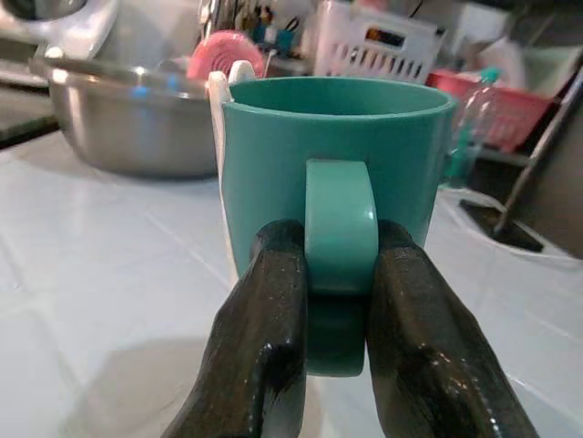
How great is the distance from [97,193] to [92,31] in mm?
549

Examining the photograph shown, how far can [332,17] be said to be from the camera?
25.11 inches

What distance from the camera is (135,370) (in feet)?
0.605

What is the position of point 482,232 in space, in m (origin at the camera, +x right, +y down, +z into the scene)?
(0.250, 0.023, 0.482)

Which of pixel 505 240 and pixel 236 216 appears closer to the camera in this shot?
pixel 236 216

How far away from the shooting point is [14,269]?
234 millimetres

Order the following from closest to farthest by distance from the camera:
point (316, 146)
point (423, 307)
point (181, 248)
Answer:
point (423, 307) → point (316, 146) → point (181, 248)

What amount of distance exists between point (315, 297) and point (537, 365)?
25.9 centimetres

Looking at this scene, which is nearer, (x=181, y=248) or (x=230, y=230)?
(x=230, y=230)

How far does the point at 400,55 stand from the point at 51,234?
0.627m

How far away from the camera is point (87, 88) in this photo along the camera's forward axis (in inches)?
14.58

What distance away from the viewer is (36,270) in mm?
237

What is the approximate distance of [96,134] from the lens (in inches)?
16.01

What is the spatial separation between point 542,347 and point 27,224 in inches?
15.92

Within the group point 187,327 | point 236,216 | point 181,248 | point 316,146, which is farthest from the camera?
point 181,248

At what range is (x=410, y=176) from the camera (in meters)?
0.103

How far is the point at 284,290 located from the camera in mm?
63

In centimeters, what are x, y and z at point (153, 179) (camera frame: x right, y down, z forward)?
(-15.8, -4.0, 42.1)

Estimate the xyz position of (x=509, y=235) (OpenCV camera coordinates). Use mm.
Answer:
(291, 29, 490)

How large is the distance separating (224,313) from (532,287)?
400mm

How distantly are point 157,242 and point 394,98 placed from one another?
21.9 centimetres

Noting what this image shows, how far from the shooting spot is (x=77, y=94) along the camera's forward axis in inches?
14.98
